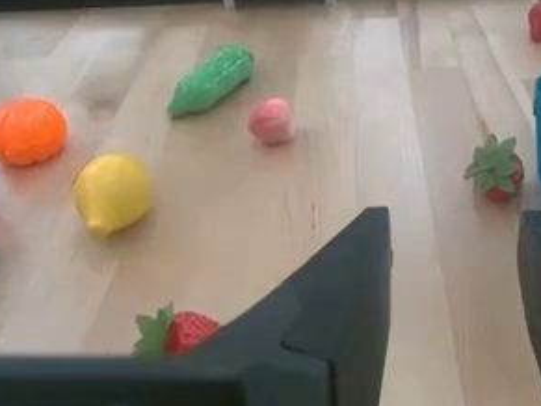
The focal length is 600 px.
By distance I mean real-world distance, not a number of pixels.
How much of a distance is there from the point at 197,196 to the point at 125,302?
0.294 ft

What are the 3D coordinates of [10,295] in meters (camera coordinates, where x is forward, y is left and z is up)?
(0.379, 0.142, -0.050)

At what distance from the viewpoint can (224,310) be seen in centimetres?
34.5

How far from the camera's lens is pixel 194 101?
1.595 ft

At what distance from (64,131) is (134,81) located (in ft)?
0.316

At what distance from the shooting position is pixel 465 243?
1.153 ft

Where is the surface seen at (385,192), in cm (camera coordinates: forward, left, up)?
(39.6, -7.7, 0.7)

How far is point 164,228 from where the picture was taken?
0.402 m

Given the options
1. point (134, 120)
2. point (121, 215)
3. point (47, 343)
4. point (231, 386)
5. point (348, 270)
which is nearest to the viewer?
point (231, 386)

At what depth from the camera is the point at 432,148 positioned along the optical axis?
42.2 centimetres

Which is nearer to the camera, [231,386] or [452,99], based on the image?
[231,386]

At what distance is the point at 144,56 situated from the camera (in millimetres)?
586

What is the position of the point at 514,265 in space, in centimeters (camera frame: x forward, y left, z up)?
(33.3, -14.0, -3.7)

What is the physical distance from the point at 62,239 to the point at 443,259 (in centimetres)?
23.4

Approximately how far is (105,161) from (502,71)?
32.1 cm

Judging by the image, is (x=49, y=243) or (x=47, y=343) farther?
(x=49, y=243)

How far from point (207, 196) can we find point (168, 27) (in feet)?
0.921

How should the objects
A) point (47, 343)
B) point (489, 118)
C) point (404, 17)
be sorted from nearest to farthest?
point (47, 343) < point (489, 118) < point (404, 17)

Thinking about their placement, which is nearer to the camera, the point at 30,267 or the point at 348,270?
the point at 348,270

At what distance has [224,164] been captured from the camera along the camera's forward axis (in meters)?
0.443

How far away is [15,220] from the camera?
42.8 cm

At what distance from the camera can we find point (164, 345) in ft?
0.996

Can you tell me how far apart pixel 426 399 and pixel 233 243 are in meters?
0.153
